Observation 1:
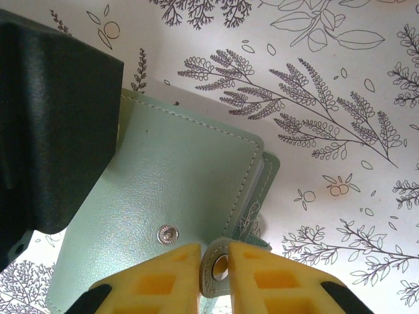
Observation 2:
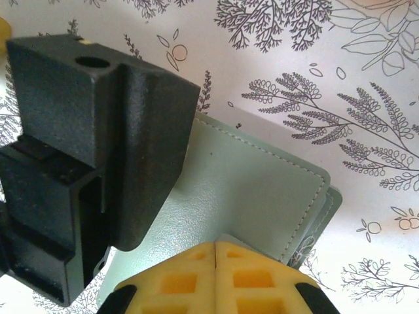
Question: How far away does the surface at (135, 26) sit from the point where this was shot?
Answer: 120 millimeters

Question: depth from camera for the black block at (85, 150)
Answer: 54 millimeters

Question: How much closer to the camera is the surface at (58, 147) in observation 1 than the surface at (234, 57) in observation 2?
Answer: 51 millimeters

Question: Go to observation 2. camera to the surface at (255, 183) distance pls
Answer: 109 millimeters

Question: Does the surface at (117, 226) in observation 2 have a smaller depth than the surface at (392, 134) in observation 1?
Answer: yep

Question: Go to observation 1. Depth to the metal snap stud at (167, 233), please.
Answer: 111 millimeters

